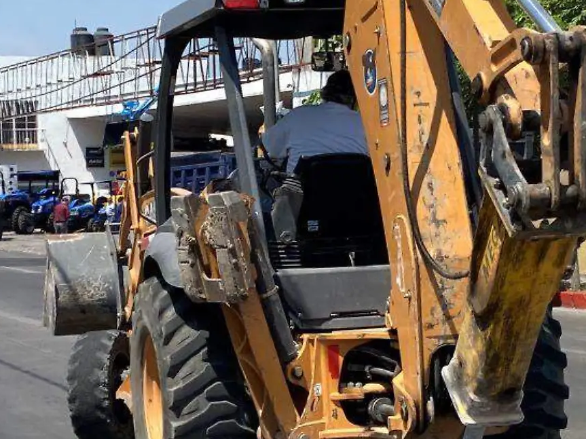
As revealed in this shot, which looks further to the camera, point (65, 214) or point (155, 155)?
point (65, 214)

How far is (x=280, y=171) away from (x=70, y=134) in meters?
50.6

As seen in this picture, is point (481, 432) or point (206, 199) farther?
point (206, 199)

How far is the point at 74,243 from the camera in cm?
853

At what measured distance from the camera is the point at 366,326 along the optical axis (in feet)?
19.8

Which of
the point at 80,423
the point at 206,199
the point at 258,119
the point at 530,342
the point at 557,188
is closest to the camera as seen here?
the point at 557,188

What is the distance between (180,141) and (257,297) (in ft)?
8.20

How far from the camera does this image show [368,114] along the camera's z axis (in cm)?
575

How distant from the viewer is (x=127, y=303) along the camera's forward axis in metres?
8.02

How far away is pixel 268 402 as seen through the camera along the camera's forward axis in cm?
615

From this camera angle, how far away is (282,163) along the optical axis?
6.52 m

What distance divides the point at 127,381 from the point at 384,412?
9.28ft

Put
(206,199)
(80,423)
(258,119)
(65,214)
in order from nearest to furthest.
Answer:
(206,199) < (258,119) < (80,423) < (65,214)

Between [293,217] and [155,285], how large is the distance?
92 cm

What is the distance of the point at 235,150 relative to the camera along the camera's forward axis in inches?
256

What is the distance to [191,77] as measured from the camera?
8478 millimetres

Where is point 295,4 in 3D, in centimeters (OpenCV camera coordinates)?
(1, -110, 653)

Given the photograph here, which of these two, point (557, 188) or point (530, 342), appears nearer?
point (557, 188)

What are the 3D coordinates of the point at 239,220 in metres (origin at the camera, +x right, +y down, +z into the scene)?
(-0.25, 0.01, 5.95)

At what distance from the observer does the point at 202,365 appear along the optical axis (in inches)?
250

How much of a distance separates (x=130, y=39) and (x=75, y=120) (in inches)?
465

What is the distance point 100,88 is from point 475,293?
48416 mm

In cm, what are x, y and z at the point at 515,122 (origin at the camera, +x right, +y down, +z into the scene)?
(71, -31, 409)
